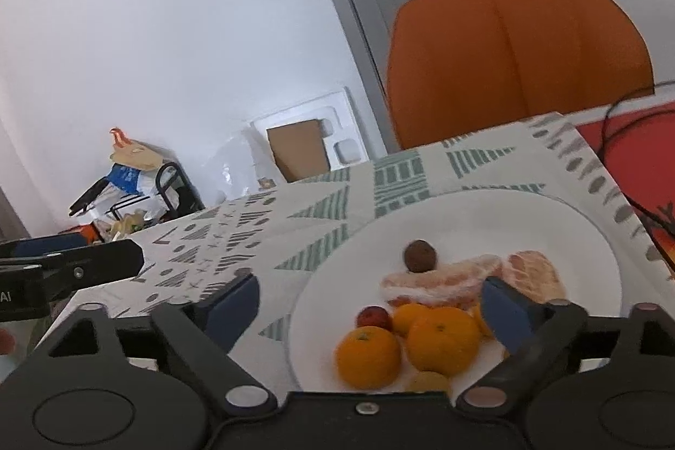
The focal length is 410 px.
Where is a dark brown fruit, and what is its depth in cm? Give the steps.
Position in the image: (420, 259)
Edge pixels: (403, 256), (437, 256)
Size in pixels = 437 - 403 = 34 px
True size: about 2.5 cm
Distance from the camera = focal length * true size / size in pixels = 410 * 2.5 / 34 = 30.1 cm
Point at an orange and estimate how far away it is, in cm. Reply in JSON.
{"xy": [369, 352], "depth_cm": 21.5}
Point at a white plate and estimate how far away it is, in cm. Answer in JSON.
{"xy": [465, 225], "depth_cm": 30.1}
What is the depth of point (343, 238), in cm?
37.8
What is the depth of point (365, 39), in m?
1.571
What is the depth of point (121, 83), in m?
1.700
